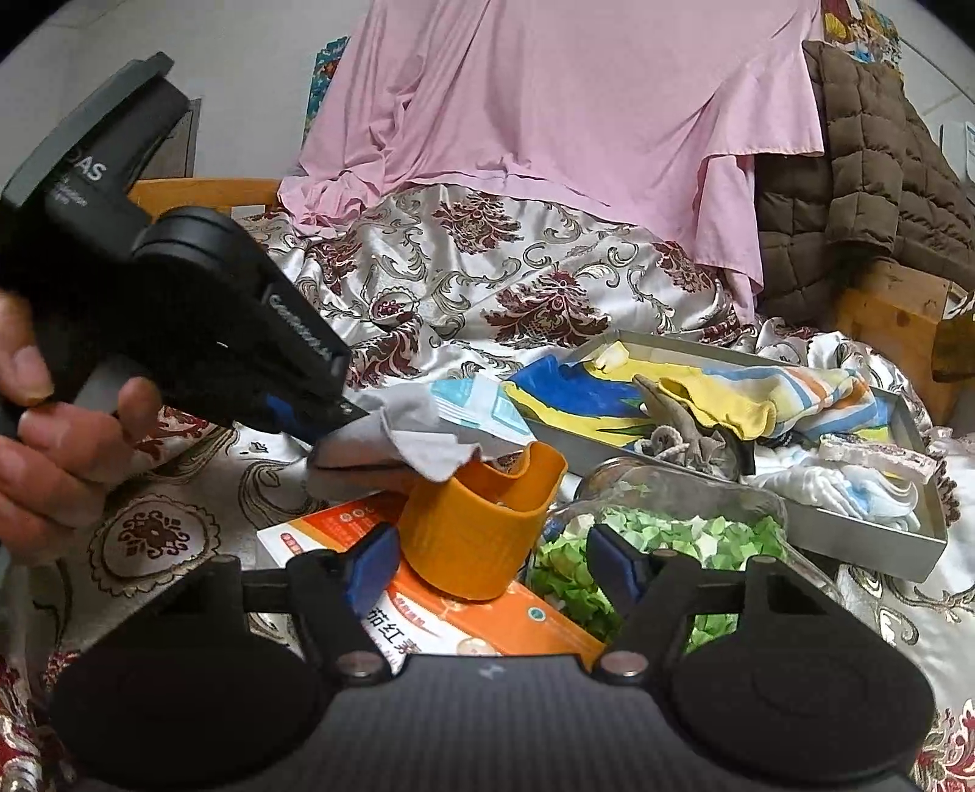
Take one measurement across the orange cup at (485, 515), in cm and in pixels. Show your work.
Real size ≈ 4.8 cm
Edge pixels: (414, 486), (539, 537)
Size in the image = √((539 - 414)² + (537 - 486)²) = 135 px
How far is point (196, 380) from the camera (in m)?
0.131
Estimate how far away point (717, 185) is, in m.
0.679
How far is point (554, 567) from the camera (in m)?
0.186
